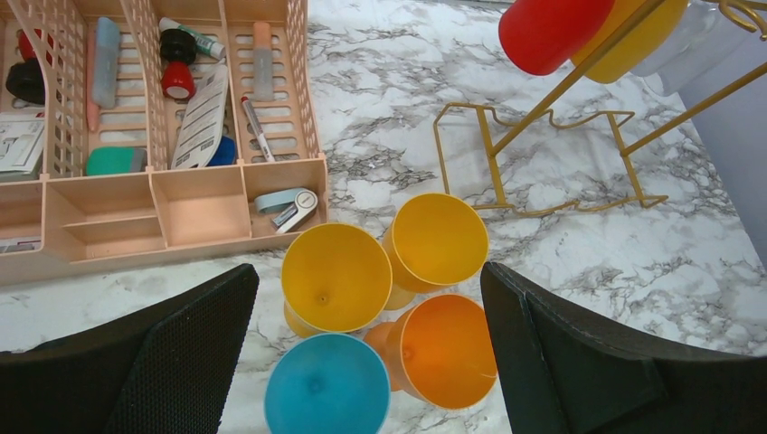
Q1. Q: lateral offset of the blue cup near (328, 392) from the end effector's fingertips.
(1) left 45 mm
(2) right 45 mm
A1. 1

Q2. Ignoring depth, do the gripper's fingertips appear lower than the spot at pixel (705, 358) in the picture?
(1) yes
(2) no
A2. 2

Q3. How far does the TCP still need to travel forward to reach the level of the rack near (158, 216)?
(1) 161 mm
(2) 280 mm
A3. 1

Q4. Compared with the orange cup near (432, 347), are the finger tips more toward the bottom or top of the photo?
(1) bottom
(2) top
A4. 2

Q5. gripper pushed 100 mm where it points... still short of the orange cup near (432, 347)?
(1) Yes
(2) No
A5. 2

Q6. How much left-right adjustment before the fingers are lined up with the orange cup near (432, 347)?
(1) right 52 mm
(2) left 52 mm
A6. 1

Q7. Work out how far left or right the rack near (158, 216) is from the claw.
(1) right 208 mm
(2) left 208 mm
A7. 2

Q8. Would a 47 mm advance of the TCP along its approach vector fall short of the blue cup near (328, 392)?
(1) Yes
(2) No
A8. 2

